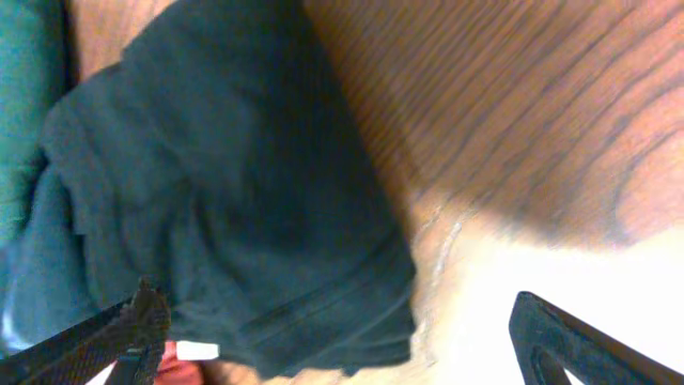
- to reach the black garment @ x=207, y=156 do the jaws go right? (yes/no)
- No.
- Would a 7 cm advance of the TCP along its approach vector fall short of the black garment @ x=207, y=156? (yes/no)
- No.
